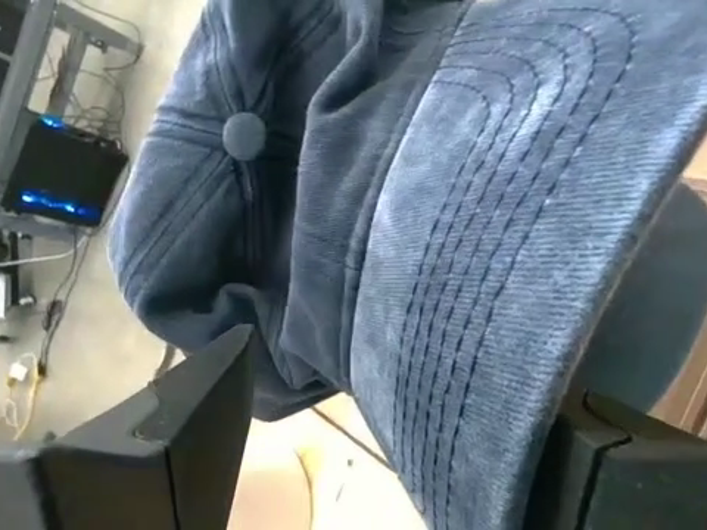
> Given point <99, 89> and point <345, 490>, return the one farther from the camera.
Point <99, 89>.
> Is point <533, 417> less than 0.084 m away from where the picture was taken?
Yes.
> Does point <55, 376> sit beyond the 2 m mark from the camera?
Yes.
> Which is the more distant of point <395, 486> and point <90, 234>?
Point <90, 234>.
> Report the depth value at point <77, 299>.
Around 2.57 m.
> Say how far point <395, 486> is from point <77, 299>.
Around 2.79 m.
